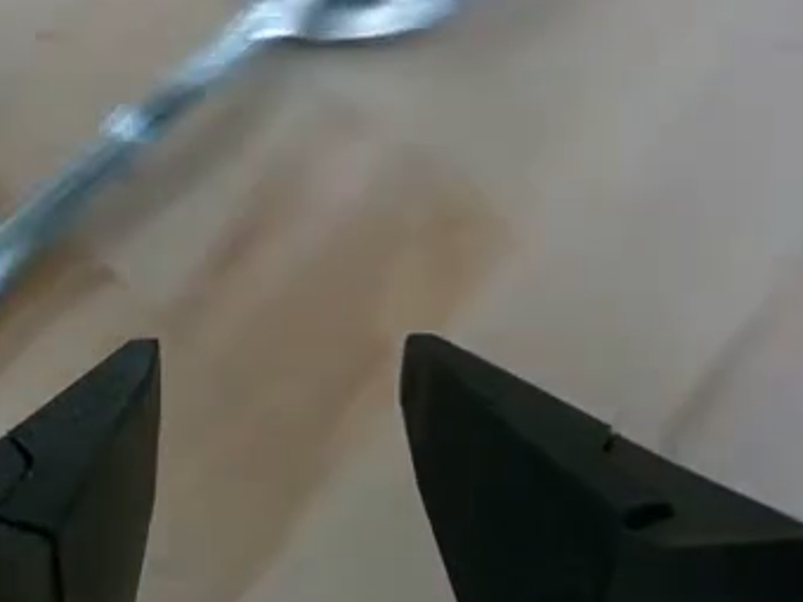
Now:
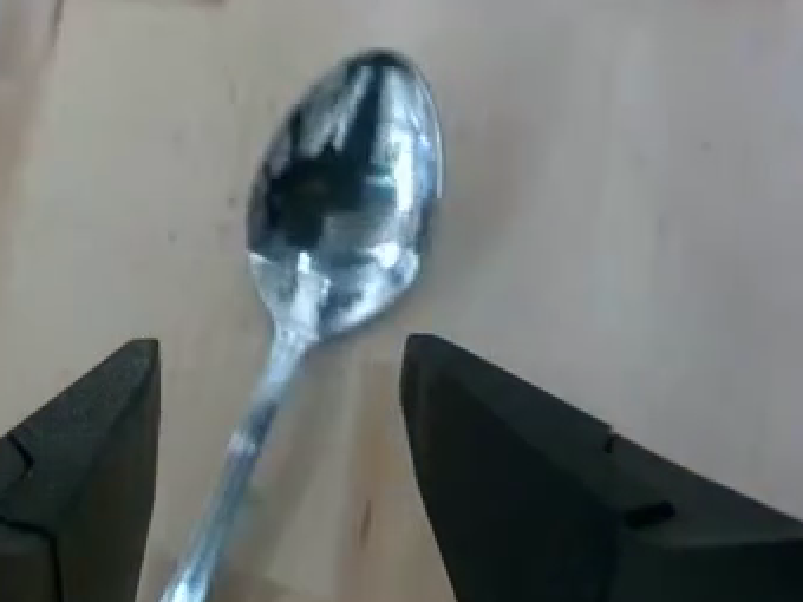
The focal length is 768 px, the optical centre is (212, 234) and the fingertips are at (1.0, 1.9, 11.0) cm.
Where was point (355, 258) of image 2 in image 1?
out of view
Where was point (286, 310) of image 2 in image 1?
out of view
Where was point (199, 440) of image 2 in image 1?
[85, 97]
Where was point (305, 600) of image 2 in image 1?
[130, 300]
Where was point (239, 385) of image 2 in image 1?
[162, 56]
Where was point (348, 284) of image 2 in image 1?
out of view
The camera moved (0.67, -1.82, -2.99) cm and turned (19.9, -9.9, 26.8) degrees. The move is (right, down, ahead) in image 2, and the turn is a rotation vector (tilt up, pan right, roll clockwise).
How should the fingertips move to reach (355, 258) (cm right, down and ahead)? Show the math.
In image 1: out of view, so can't triangulate
Depth ~ 15.0 cm
Right of the camera = (x - centre x) * depth / focal length = (355 - 212) * 15.0 / 768 = 2.8 cm
Down from the camera = (y - centre y) * depth / focal length = (258 - 234) * 15.0 / 768 = 0.5 cm
From the fingertips = (right, down, depth) - fingertips = (2.8, 0.5, 15.0) - (1.0, 1.9, 11.0) = (1.8, -1.4, 4.0) cm
Would closing now pinch that exact spot? no
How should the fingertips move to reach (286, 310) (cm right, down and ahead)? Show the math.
In image 1: out of view, so can't triangulate
Depth ~ 15.6 cm
Right of the camera = (x - centre x) * depth / focal length = (286 - 212) * 15.6 / 768 = 1.5 cm
Down from the camera = (y - centre y) * depth / focal length = (310 - 234) * 15.6 / 768 = 1.5 cm
From the fingertips = (right, down, depth) - fingertips = (1.5, 1.5, 15.6) - (1.0, 1.9, 11.0) = (0.5, -0.4, 4.6) cm
Would closing now pinch that exact spot? no
